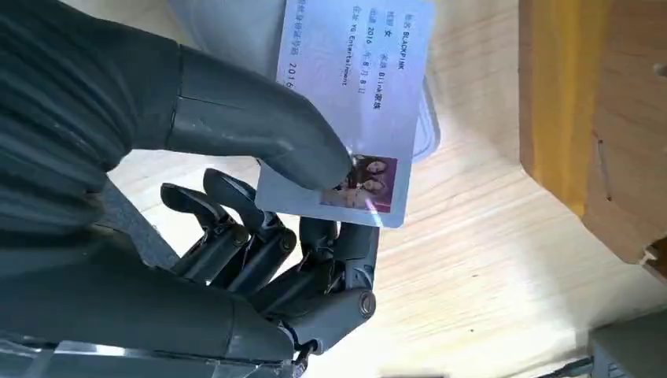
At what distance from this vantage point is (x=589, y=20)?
14.4 cm

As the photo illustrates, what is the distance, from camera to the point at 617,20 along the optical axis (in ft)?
0.429

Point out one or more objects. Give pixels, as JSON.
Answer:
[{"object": "grey-white sensor", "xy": [228, 27]}, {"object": "pale ID card", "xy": [354, 87]}]

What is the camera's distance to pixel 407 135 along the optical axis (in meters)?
0.131

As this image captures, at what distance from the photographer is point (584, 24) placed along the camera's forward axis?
14.7 cm

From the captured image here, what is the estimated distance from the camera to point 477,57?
19.6 cm

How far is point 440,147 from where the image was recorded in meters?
0.227
